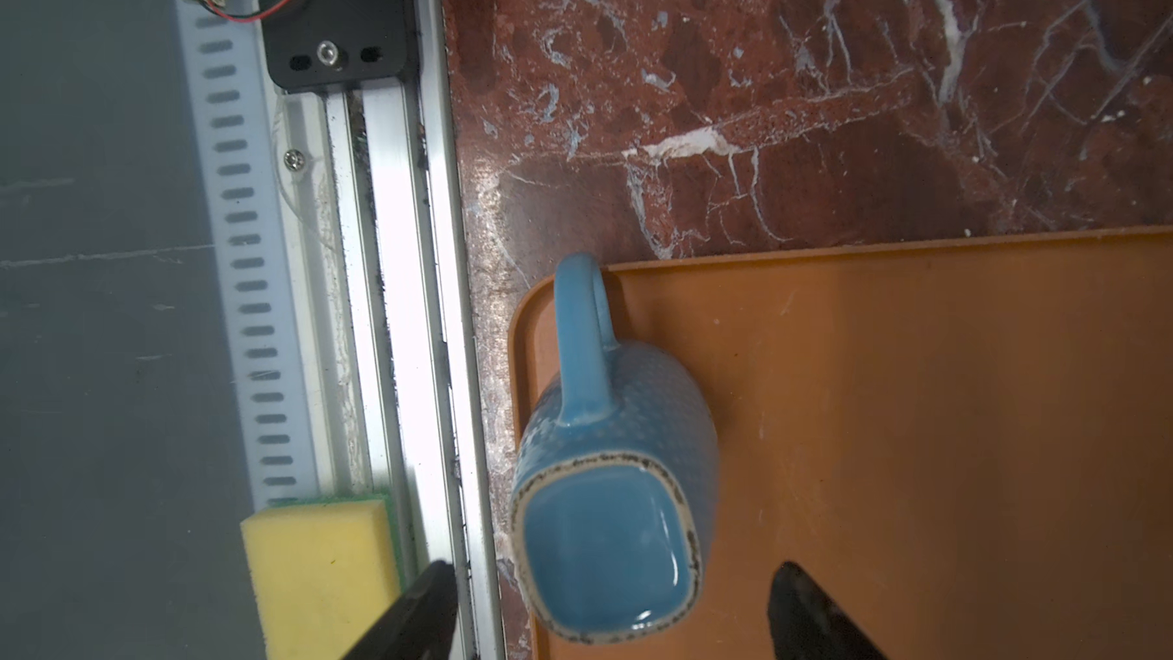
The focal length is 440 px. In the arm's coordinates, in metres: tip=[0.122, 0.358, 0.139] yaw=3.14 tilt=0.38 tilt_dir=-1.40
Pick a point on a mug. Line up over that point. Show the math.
Mug: pixel (617, 475)
Where the gripper would land: (608, 523)
Error right in the picture ≈ 0.002 m
Error up in the picture ≈ 0.012 m
Picture right, in the arm's axes = (cos(yaw), sin(yaw)) = (cos(3.14), sin(3.14)) = (-1.000, 0.002)
Picture up, in the arm's axes = (-sin(yaw), cos(yaw)) = (-0.002, -1.000)
Move = error right × picture right + error up × picture up = 0.002 × (-1.000, 0.002) + 0.012 × (-0.002, -1.000) = (-0.002, -0.012) m
Target = tip + move = (0.122, 0.358) + (-0.002, -0.012) = (0.120, 0.346) m
Length of the move = √((-0.002)² + (-0.012)²) = 0.012 m
Lined up to begin with (within 0.02 m)? 0.012 < 0.02, so yes
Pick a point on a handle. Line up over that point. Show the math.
Handle: pixel (582, 309)
Where the gripper would land: (608, 523)
Error right in the picture ≈ -0.010 m
Error up in the picture ≈ 0.052 m
Picture right, in the arm's axes = (cos(yaw), sin(yaw)) = (cos(3.14), sin(3.14)) = (-1.000, 0.002)
Picture up, in the arm's axes = (-sin(yaw), cos(yaw)) = (-0.002, -1.000)
Move = error right × picture right + error up × picture up = -0.010 × (-1.000, 0.002) + 0.052 × (-0.002, -1.000) = (0.010, -0.052) m
Target = tip + move = (0.122, 0.358) + (0.010, -0.052) = (0.132, 0.306) m
Length of the move = √(0.010² + (-0.052)²) = 0.053 m
Lined up to begin with (within 0.02 m)? 0.053 ≥ 0.02, so no
